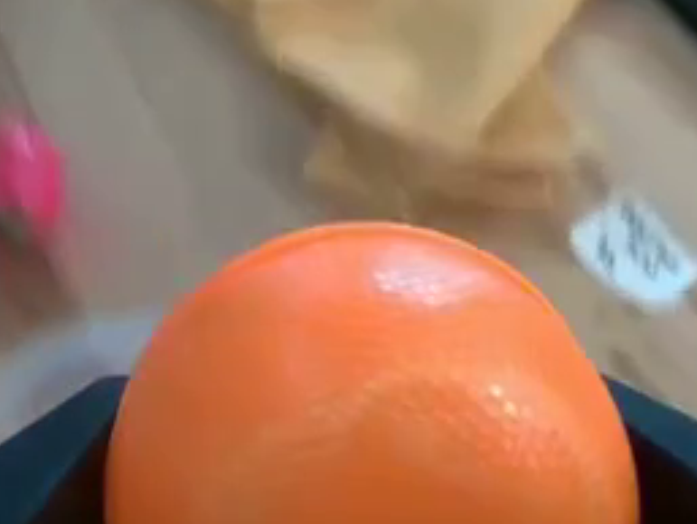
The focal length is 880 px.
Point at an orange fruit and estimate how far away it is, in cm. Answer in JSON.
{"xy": [372, 506], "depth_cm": 7.1}
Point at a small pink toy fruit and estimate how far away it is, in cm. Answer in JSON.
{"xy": [9, 191], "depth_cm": 36.8}
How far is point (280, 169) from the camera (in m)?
0.418
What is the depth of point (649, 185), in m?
0.396
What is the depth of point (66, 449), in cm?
8.5
